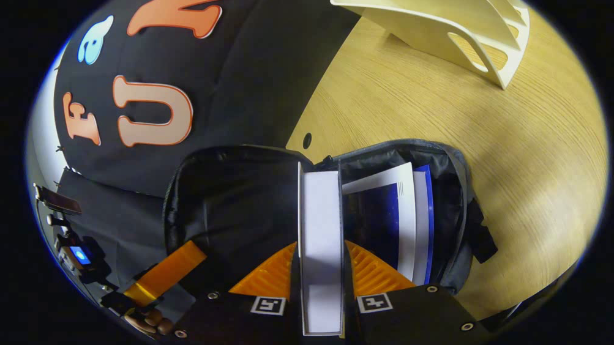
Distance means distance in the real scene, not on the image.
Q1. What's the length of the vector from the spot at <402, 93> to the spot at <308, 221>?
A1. Around 0.308 metres.

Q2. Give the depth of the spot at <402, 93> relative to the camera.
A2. Around 0.296 metres.

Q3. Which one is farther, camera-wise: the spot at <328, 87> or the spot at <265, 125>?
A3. The spot at <265, 125>.

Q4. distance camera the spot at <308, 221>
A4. Around 0.134 metres.

